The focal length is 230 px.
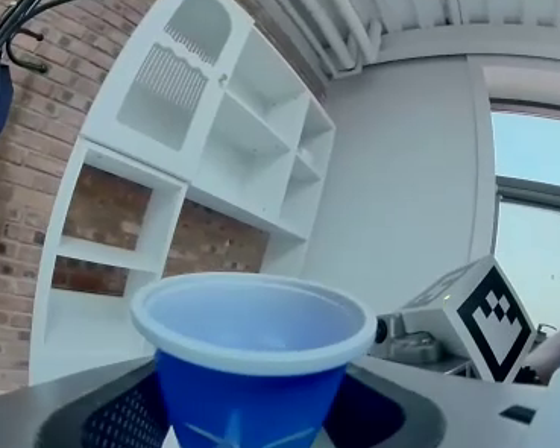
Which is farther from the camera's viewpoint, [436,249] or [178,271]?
[436,249]

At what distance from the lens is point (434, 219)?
1.109 m

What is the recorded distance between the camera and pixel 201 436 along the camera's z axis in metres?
0.054

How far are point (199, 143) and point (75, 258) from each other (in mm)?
585

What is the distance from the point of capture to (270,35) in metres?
1.241

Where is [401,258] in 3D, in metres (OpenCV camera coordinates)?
(0.635, 0.172, 1.136)

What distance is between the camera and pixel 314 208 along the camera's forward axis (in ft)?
3.838

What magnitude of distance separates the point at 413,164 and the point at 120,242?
1512 mm

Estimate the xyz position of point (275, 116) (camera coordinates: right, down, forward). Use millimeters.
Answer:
(-14, -531, 1086)

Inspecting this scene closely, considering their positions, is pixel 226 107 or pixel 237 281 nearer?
pixel 237 281

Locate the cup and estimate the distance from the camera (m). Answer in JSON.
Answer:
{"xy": [249, 380], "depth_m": 0.046}

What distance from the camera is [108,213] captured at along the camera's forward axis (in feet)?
2.243

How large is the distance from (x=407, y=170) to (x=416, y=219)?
295 mm

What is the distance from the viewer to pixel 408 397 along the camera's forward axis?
0.165 ft

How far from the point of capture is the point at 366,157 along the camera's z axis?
1.410 metres

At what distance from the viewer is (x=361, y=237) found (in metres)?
1.272

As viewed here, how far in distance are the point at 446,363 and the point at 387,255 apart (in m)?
1.173

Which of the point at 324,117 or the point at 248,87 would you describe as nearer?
the point at 248,87
